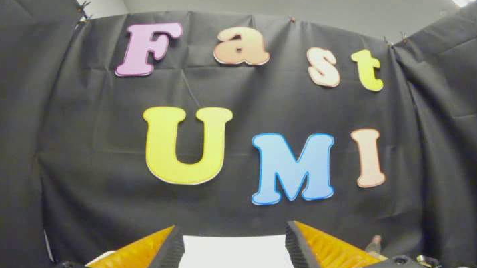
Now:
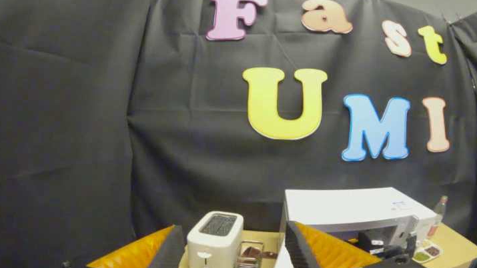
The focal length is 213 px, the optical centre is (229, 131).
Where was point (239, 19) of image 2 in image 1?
[149, 52]
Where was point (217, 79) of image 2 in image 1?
[121, 118]
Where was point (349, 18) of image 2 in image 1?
[267, 47]
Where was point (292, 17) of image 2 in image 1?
[205, 49]
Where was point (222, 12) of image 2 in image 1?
[134, 45]
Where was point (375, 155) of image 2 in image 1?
[292, 197]
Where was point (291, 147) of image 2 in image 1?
[194, 191]
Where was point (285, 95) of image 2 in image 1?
[185, 137]
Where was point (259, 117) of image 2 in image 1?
[156, 161]
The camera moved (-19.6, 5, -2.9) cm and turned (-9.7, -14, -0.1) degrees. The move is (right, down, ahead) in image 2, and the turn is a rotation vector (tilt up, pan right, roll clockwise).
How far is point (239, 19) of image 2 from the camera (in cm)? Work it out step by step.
Same point in image 1: (149, 52)
Lens distortion: too large to triangulate
Depth ≈ 89.1 cm
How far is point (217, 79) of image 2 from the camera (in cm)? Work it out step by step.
Same point in image 1: (121, 118)
Lens distortion: too large to triangulate
Depth ≈ 86.4 cm
